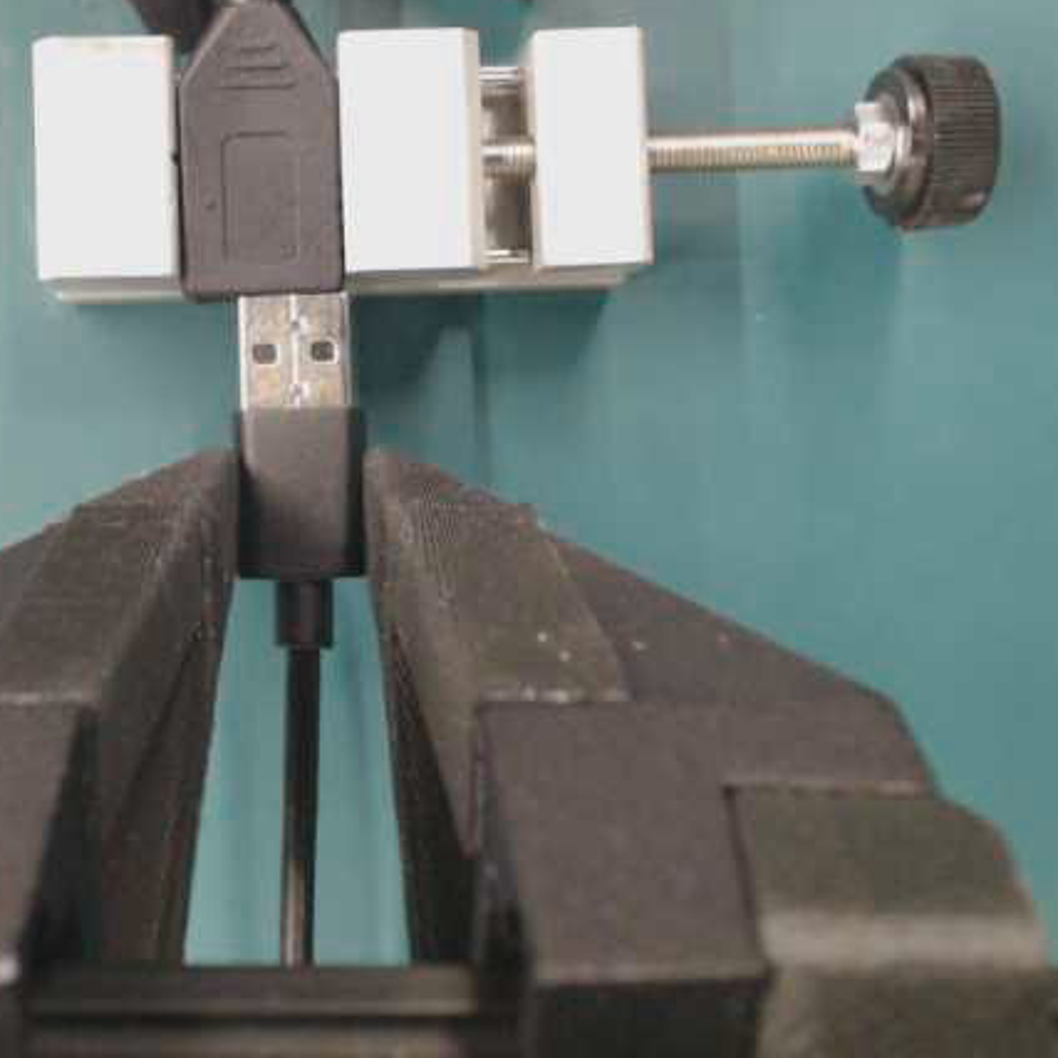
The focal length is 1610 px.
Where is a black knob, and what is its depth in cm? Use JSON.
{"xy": [940, 184], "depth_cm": 18.0}
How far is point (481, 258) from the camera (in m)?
0.183
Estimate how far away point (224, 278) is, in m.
0.184
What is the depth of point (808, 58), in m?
0.204
